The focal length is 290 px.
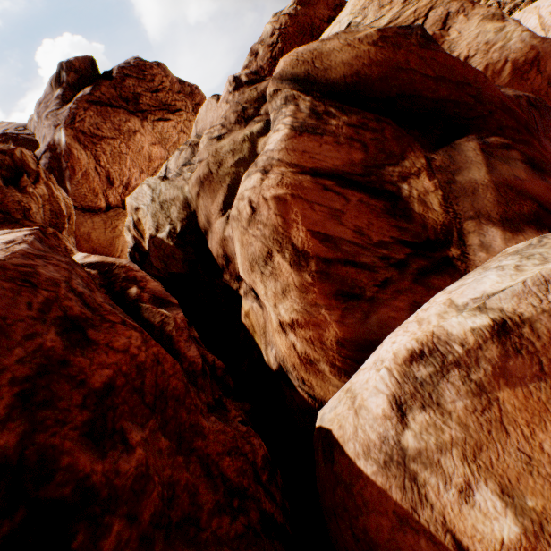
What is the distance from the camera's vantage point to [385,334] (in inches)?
211

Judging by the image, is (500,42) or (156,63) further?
(156,63)

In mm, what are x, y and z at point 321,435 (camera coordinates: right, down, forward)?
(581, 2013, 3590)

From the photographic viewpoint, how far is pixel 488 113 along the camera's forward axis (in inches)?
292

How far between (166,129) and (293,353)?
30493 mm

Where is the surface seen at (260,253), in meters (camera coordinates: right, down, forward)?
(-0.30, -0.45, 5.89)

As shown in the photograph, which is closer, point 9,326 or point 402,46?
point 9,326

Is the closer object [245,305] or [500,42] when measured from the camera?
[245,305]

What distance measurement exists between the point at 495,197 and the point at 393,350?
4874 millimetres

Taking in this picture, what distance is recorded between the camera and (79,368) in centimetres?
272

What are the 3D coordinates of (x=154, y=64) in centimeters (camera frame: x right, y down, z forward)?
(-1265, -2198, 3000)

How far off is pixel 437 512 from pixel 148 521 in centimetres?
274

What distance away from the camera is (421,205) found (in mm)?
6538

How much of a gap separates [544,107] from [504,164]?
262 inches

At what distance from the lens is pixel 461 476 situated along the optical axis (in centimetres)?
273

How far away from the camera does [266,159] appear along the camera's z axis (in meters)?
6.48

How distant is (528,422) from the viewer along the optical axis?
270 cm

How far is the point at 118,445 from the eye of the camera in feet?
8.61

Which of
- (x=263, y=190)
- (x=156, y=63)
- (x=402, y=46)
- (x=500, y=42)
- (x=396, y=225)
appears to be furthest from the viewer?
(x=156, y=63)

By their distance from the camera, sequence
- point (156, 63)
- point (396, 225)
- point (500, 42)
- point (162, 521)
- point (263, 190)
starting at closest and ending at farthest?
1. point (162, 521)
2. point (263, 190)
3. point (396, 225)
4. point (500, 42)
5. point (156, 63)

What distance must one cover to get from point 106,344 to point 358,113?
7593 millimetres

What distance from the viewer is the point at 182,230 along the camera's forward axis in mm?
9903

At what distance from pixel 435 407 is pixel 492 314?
1107 mm
